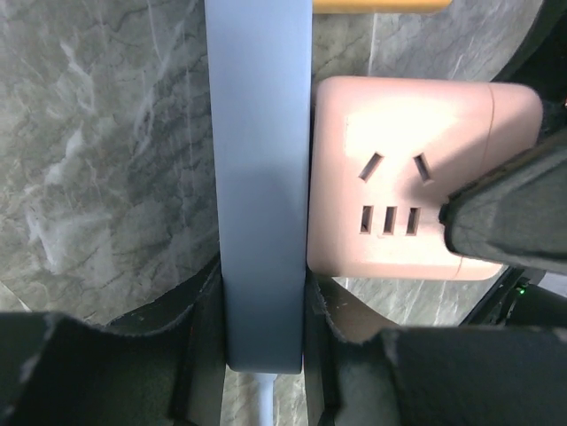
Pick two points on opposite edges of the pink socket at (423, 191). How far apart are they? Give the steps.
Actual span: about 5.4 cm
Edges: (420, 279), (429, 80)
Apparent span = sqrt((429 - 420)^2 + (279 - 80)^2) = 199 px
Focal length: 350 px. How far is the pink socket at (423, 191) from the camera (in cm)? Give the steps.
Depth = focal length * actual span / apparent span = 350 * 5.4 / 199 = 9.5 cm
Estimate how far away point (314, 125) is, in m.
0.099
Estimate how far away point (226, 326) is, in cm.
7.1
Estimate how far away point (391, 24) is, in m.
0.169
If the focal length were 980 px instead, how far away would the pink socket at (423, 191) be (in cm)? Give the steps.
Depth = focal length * actual span / apparent span = 980 * 5.4 / 199 = 26.6 cm
